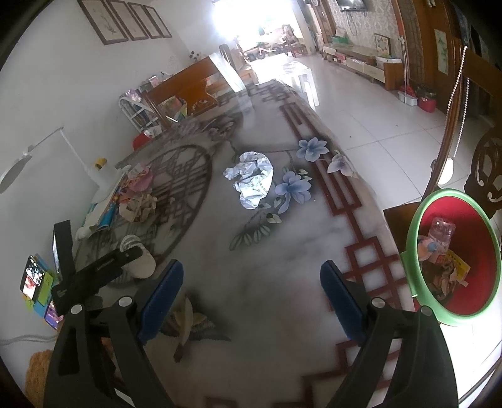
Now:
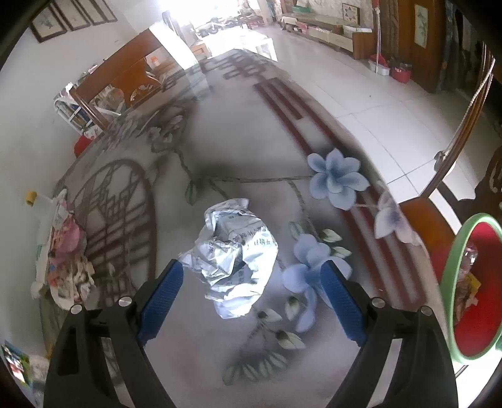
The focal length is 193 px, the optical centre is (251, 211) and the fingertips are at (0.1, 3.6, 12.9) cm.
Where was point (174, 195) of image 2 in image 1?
[224, 160]
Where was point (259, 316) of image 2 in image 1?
[260, 206]
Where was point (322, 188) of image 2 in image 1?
[303, 153]
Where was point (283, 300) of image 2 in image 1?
[273, 199]
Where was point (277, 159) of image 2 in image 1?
[283, 143]
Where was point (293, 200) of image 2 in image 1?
[287, 158]
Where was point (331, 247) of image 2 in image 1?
[302, 176]
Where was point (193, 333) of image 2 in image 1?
[220, 221]
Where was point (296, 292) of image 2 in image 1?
[280, 195]
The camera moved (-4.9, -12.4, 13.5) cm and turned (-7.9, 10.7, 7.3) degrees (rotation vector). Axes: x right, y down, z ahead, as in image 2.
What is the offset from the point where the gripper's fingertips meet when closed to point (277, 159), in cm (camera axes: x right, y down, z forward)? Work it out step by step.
In image 1: (283, 143)
Lens distortion: too large to triangulate
Estimated depth ≈ 18.8 cm
Right of the camera ≈ 2.6 cm
Down from the camera ≈ -5.2 cm
Offset = (right, down, depth) - fingertips = (2.6, -5.2, 18.8) - (0.1, 3.6, 12.9) = (2.5, -8.8, 5.9) cm
Between the fingers? no
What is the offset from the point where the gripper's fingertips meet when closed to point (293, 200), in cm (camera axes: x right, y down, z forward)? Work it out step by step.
In image 1: (287, 158)
Lens distortion: small
Corrected for the turn = (287, 158) rotated by (7.9, -10.7, -7.3) degrees = (242, 127)
Parallax in y = 127 - 200 = -73 px
Pixels from centre = 127 - 211 = -84 px
Depth = (focal length · move down - pixels from centre · move ahead) / parallax = (193 · (-12.4) - (-84) · 13.5) / (-73) = (-2393.2 - (-1134)) / (-73) = -1259.2 / (-73) = 17.2 cm
Right of the camera = (x - centre x) · depth / focal length = (293 - 251) · 17.2 / 193 = 3.7 cm
Down from the camera = (y - centre y) · depth / focal length = (200 - 211) · 17.2 / 193 = -1.0 cm
Offset = (right, down, depth) - fingertips = (3.7, -1.0, 17.2) - (0.1, 3.6, 12.9) = (3.6, -4.6, 4.3) cm
Between the fingers? no
